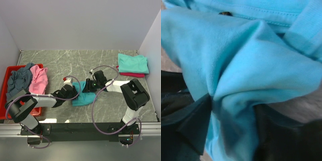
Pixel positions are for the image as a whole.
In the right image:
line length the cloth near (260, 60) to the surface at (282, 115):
3.9 centimetres.
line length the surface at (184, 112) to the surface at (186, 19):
8.2 centimetres.
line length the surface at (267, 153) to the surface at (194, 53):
10.0 centimetres.
